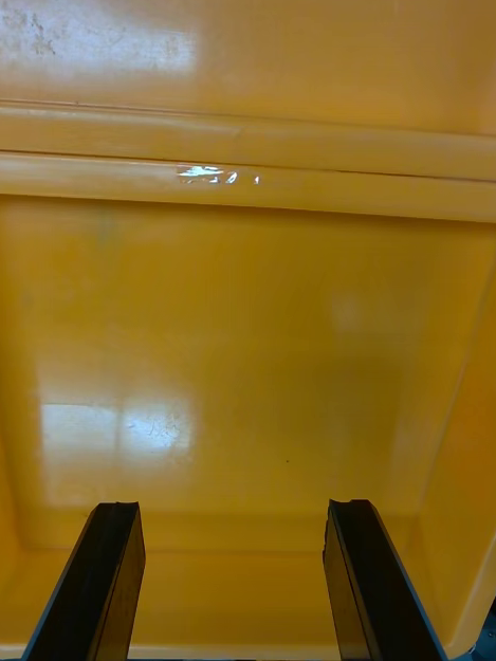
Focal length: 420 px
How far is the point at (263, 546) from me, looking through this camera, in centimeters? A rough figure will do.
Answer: Looks like 32 cm.
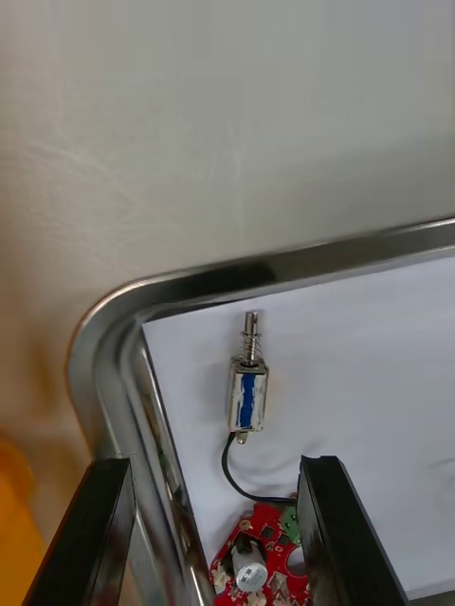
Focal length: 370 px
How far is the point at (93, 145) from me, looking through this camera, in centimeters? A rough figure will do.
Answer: Looks like 14 cm.
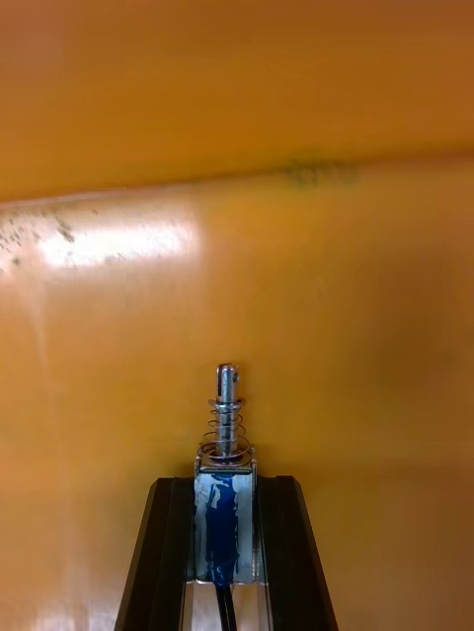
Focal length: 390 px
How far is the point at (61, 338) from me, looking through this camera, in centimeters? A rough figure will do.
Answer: Looks like 11 cm.
